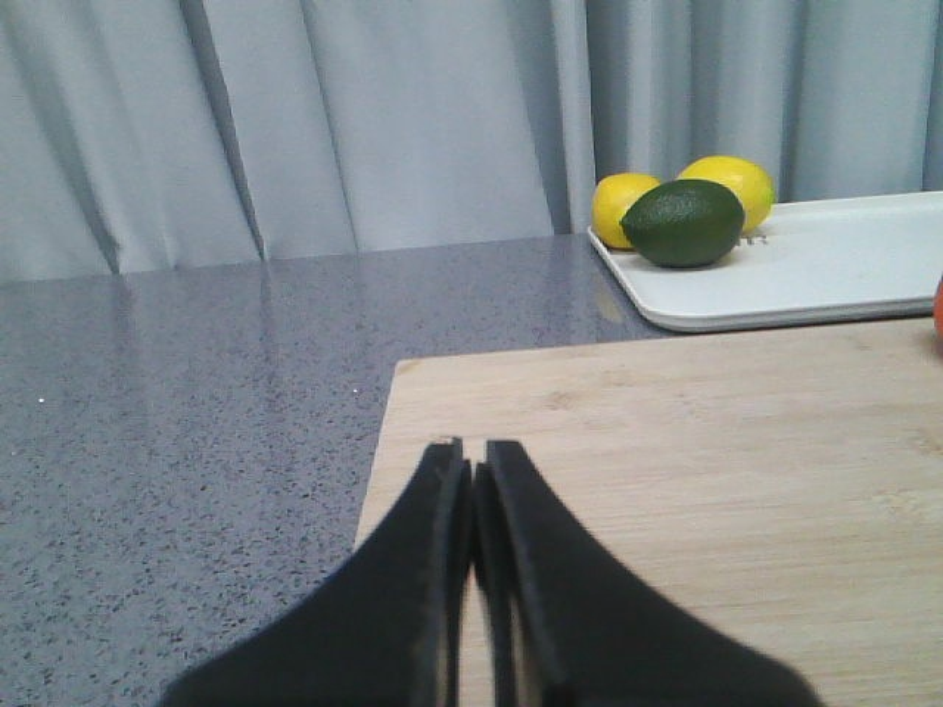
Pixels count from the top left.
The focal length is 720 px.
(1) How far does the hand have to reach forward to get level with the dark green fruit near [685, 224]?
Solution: Only counting the approach direction, the dark green fruit near [685, 224] is forward of the fingertip plane by 411 millimetres.
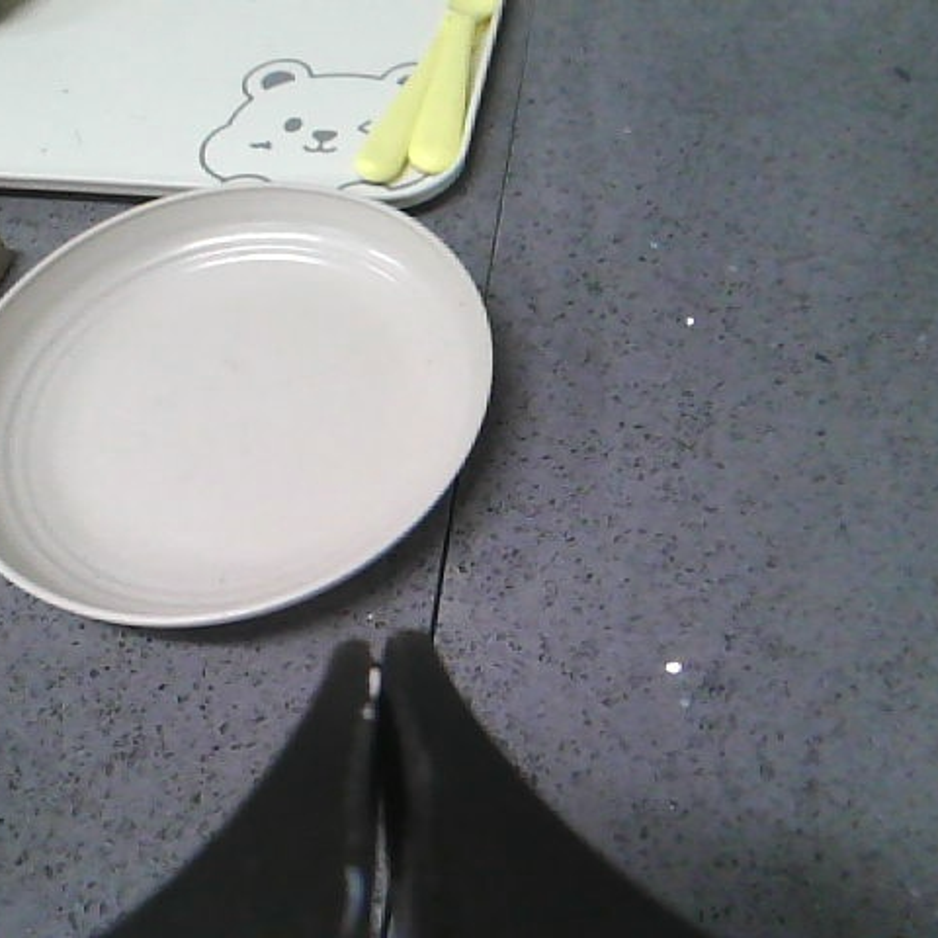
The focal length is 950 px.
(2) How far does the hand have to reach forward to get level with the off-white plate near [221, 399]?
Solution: Only counting the approach direction, the off-white plate near [221, 399] is forward of the fingertip plane by 244 millimetres.
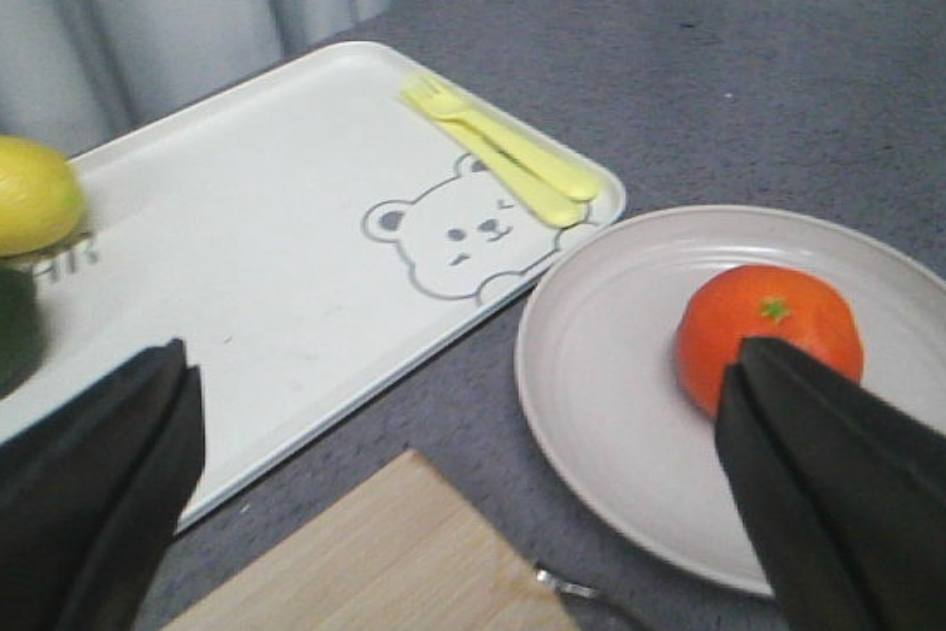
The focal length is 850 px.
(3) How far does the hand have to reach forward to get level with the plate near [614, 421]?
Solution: Only counting the approach direction, the plate near [614, 421] is forward of the fingertip plane by 211 millimetres.
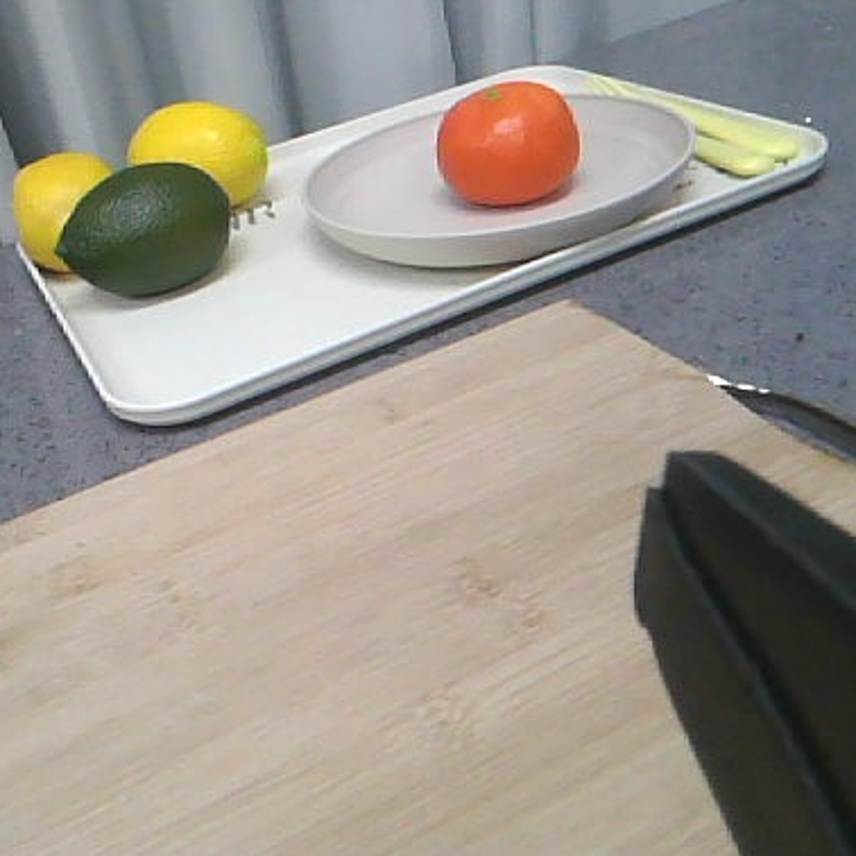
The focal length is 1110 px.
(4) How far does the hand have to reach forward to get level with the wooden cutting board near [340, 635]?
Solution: Only counting the approach direction, the wooden cutting board near [340, 635] is forward of the fingertip plane by 156 millimetres.
